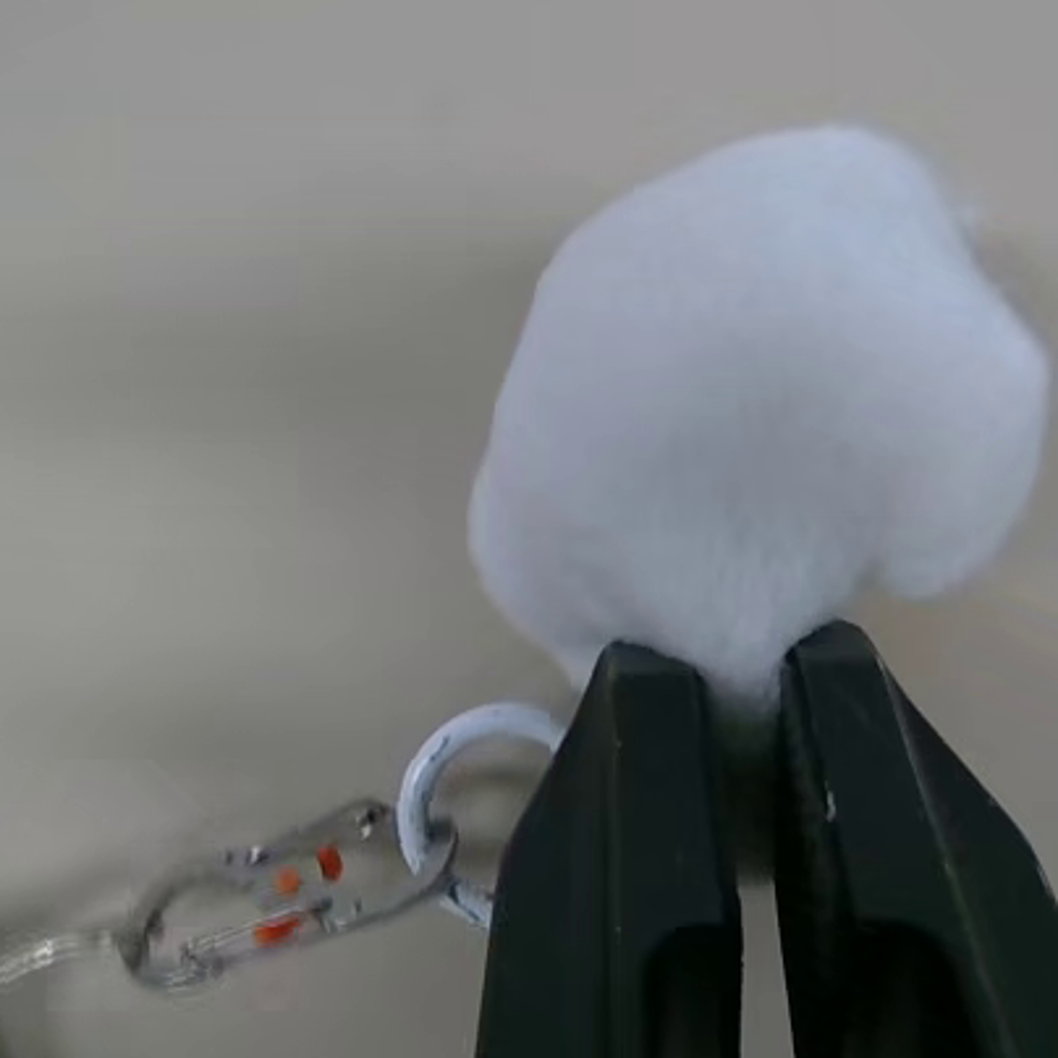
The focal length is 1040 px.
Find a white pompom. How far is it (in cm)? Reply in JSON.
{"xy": [771, 407], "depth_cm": 8.0}
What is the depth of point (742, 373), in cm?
8.0
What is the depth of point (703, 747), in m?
0.069
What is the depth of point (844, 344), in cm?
8.1
